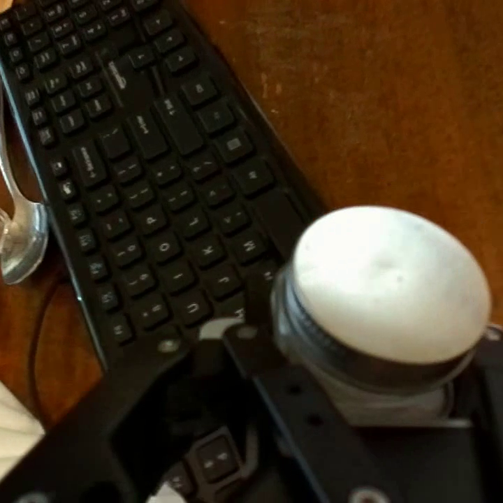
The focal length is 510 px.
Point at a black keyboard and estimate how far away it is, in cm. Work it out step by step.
Pixel: (183, 203)
Edges: (42, 194), (263, 116)
Size in pixels = √((263 - 42)² + (194 - 116)²) = 234 px
True size ≈ 13.7 cm
Depth = focal length · true size / size in pixels = 510 · 13.7 / 234 = 29.9 cm
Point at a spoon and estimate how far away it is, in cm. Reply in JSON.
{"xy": [25, 243], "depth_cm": 30.9}
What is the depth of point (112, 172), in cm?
29.6
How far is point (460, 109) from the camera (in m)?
0.266
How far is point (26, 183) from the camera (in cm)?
34.1
